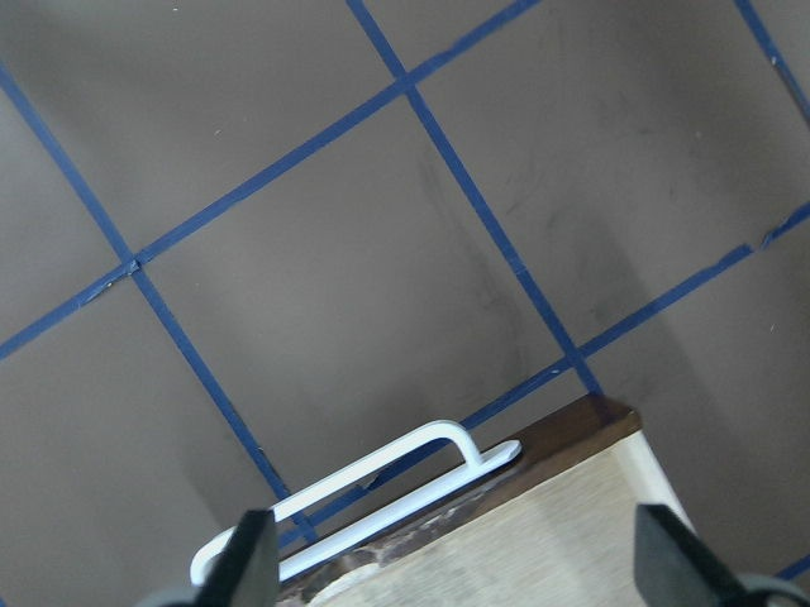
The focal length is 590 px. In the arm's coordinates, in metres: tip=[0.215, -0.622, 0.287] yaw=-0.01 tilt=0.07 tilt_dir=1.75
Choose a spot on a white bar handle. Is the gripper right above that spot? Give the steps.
White bar handle: at (476, 464)
Where the gripper would land: (429, 371)
Offset right in the picture ≈ 0.021 m
Offset up in the picture ≈ -0.028 m
Picture right, in the arm's axes = (cos(yaw), sin(yaw)) = (cos(-0.01), sin(-0.01)) = (1.000, -0.010)
Picture up, in the arm's axes = (-sin(yaw), cos(yaw)) = (0.010, 1.000)
Move = offset right × picture right + offset up × picture up = 0.021 × (1.000, -0.010) + (-0.028) × (0.010, 1.000) = (0.021, -0.028) m
Goal = tip + move = (0.215, -0.622) + (0.021, -0.028) = (0.236, -0.650) m
Length of the move = √(0.021² + (-0.028)²) = 0.035 m
Lined up (within 0.02 m)? 0.035 ≥ 0.02, so no
